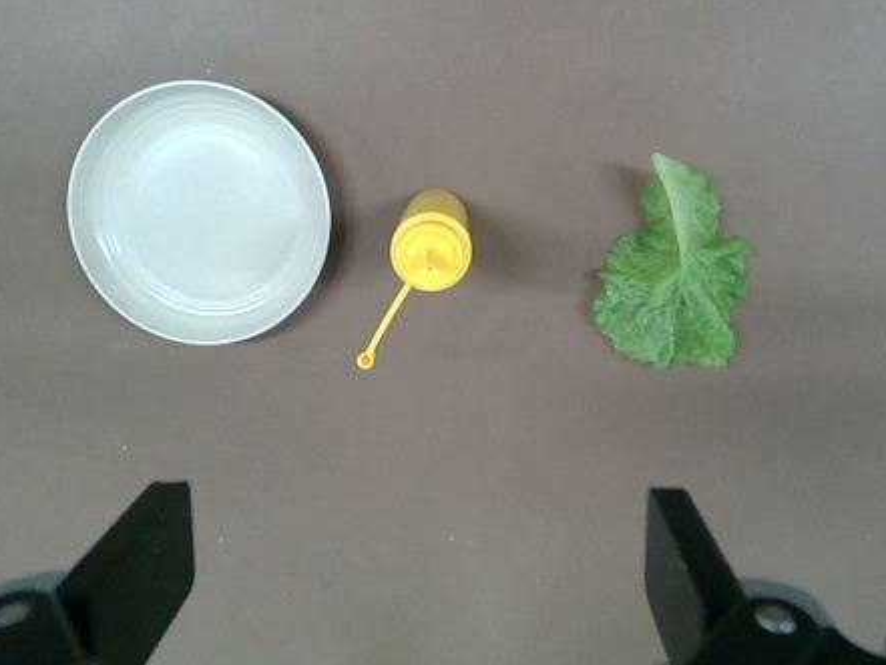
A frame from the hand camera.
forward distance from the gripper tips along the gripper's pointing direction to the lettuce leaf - 41.0cm
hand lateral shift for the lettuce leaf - right: 16.2cm
